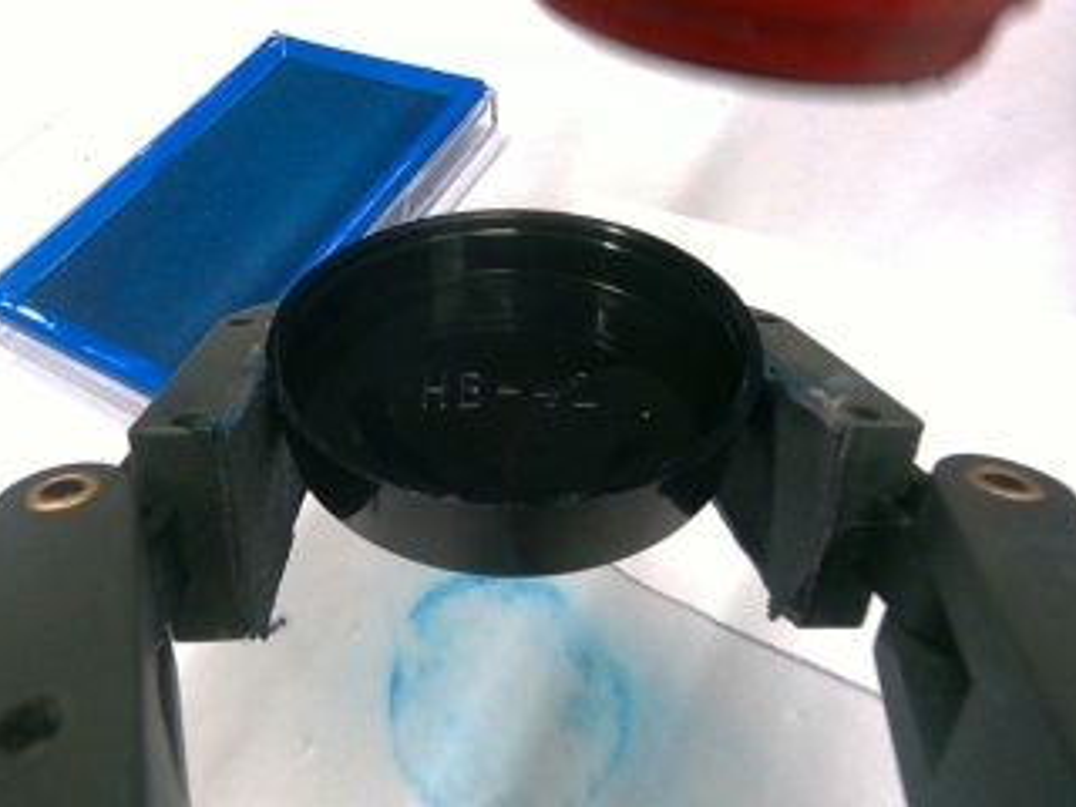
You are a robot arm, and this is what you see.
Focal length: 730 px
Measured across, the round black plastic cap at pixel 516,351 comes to 5.5 centimeters.
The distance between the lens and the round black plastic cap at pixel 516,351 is 10.2 centimeters.
